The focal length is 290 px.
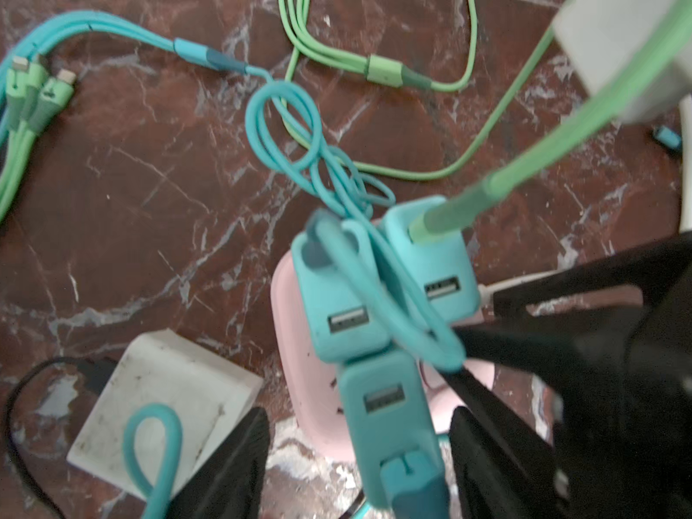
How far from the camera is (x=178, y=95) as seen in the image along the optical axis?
0.179 meters

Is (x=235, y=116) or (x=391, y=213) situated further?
(x=235, y=116)

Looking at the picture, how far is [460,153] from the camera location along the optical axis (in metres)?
0.182

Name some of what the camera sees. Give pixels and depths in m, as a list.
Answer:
- pink socket (301, 405): 0.132 m
- white block (197, 381): 0.131 m

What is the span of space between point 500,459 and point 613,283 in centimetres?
8.4

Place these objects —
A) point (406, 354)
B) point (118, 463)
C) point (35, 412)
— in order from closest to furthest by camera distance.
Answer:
point (406, 354) < point (118, 463) < point (35, 412)

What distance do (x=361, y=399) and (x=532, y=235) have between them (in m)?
0.153

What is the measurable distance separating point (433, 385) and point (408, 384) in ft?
0.171

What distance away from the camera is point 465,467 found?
0.080 metres

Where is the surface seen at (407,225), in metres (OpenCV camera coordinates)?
(0.021, -0.011, 0.095)

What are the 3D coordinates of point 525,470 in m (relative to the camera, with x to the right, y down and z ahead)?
(0.045, 0.049, 0.070)

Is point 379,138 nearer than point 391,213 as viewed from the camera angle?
No

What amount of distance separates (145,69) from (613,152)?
0.997 feet

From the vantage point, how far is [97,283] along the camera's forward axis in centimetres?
16.3

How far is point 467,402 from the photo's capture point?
99 mm

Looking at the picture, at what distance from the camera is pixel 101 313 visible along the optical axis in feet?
0.529

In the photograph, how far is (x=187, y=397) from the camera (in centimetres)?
12.9

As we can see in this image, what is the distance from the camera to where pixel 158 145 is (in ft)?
0.572
